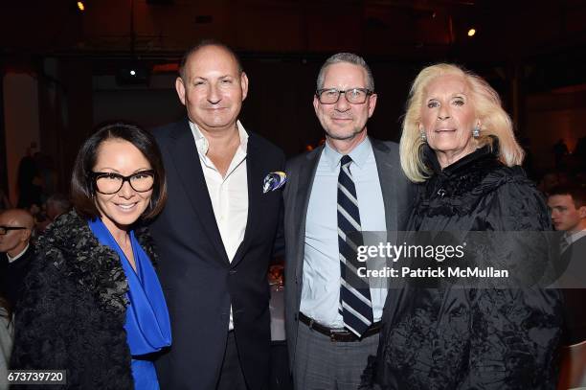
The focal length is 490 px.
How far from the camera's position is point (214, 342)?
7.42ft

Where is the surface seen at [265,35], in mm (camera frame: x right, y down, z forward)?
(-736, -4287, 13266)

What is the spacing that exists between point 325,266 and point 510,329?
1.01 m

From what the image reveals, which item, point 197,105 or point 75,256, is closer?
point 75,256

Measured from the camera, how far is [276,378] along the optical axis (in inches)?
110

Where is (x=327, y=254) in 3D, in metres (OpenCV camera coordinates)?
(0.17, 0.30, 2.46)

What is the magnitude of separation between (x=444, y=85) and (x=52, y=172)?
9.93m

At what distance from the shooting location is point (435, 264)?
1842 millimetres

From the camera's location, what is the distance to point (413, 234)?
2.01m

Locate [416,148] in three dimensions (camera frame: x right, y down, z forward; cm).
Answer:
(58, -22, 230)

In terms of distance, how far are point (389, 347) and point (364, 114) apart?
1206 mm

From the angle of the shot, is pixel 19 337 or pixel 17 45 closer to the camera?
pixel 19 337

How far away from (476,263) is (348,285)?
0.78m

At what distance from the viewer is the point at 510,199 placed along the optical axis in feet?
5.59

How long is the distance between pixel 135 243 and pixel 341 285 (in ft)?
3.22

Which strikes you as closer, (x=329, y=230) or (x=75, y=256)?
(x=75, y=256)

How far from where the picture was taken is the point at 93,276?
168 cm

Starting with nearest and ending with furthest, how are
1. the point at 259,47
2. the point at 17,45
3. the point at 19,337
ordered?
the point at 19,337 → the point at 17,45 → the point at 259,47

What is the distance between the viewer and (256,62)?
13.8 m

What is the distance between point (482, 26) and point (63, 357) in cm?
1430

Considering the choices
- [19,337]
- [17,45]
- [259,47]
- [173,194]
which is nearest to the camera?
[19,337]

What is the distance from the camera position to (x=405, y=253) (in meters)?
2.06

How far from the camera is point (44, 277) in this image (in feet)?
5.25
